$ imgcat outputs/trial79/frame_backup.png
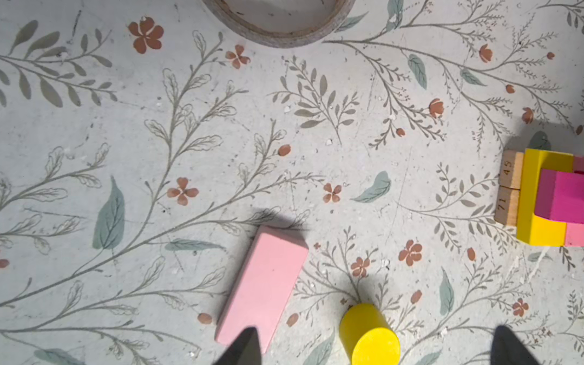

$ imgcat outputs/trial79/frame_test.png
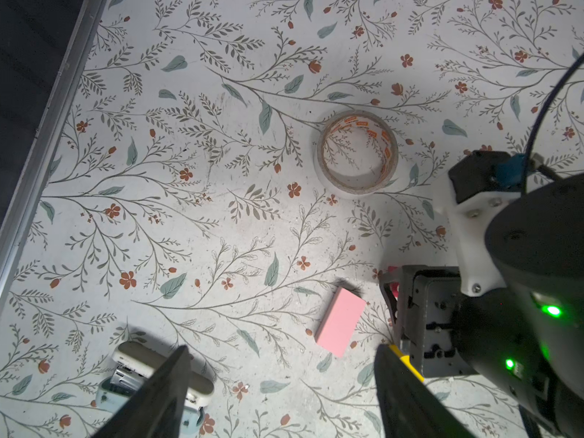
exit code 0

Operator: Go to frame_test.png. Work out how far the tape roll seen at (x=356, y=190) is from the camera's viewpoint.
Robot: 26.8 cm
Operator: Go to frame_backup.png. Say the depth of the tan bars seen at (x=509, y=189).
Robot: 23.2 cm
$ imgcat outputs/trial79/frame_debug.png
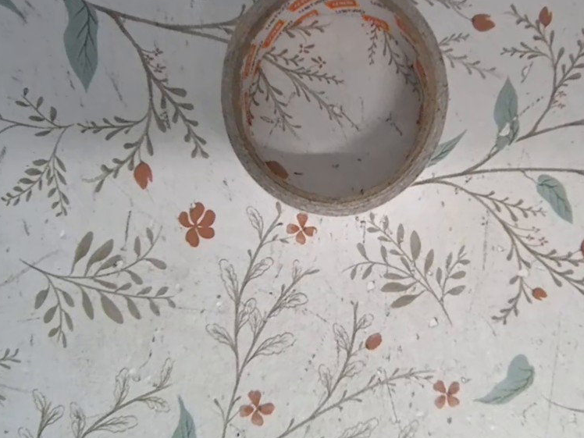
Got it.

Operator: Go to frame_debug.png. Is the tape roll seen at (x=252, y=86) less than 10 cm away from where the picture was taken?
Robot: no
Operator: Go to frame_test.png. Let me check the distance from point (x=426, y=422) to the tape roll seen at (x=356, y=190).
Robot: 22.1 cm
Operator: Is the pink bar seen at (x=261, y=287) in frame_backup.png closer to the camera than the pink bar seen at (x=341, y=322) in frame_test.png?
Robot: yes
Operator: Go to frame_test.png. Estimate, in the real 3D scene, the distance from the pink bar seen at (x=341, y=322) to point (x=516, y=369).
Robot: 14.2 cm
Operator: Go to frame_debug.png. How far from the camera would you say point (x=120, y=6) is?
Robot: 24.2 cm
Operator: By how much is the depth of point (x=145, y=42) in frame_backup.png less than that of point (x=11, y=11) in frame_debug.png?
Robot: 3.9 cm
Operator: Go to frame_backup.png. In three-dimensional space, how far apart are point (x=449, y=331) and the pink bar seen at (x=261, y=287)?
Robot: 14.0 cm
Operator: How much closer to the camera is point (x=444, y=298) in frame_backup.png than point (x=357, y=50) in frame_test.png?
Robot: 6.7 cm
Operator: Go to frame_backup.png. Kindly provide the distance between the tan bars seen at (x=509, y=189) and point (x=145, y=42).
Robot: 24.0 cm
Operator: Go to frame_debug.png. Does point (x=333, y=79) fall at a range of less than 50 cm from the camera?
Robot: yes
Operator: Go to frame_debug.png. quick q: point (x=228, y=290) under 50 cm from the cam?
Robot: yes
